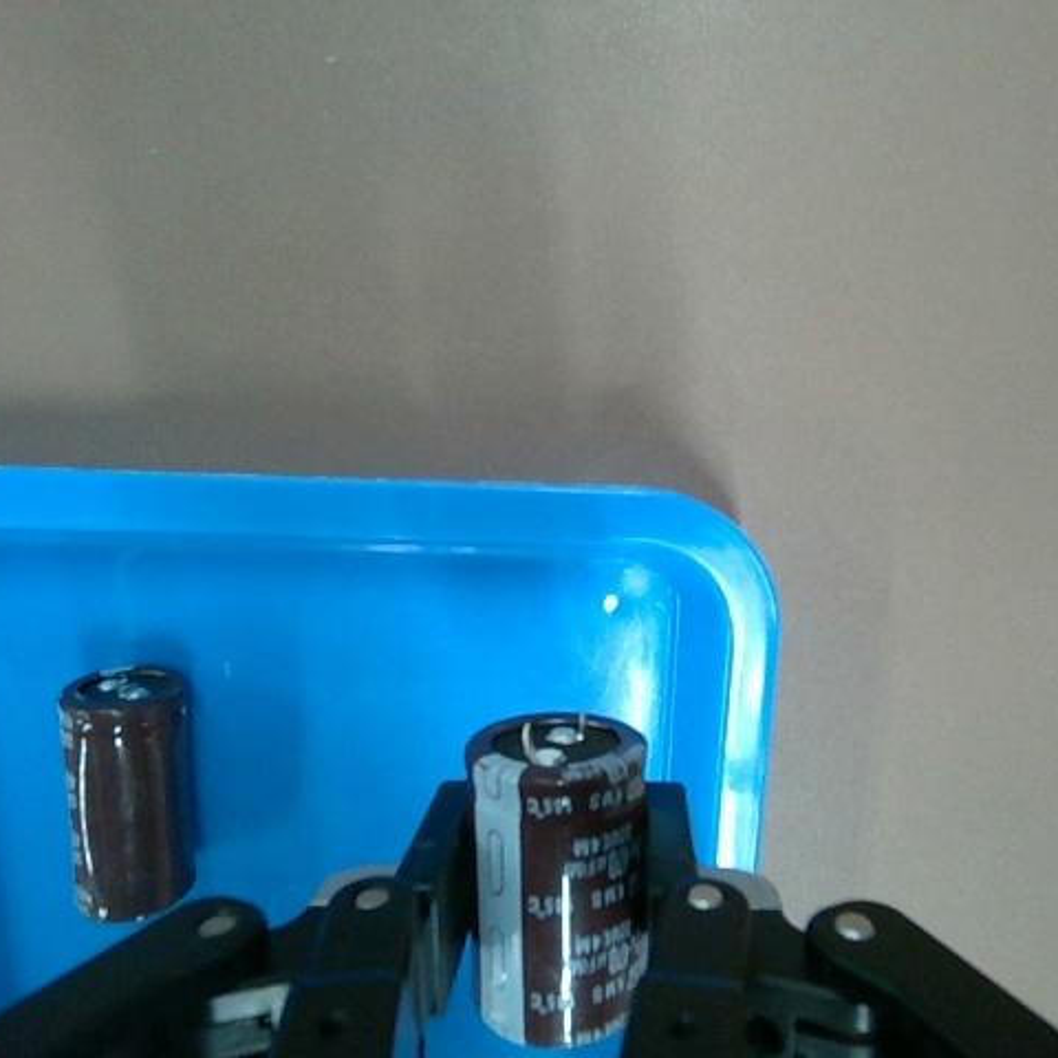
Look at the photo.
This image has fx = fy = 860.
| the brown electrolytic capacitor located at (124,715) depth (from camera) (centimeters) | 21.1 |
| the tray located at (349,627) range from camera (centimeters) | 23.7 |
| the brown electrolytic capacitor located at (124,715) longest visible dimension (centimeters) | 6.6 |
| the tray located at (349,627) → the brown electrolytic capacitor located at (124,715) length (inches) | 2.3 |
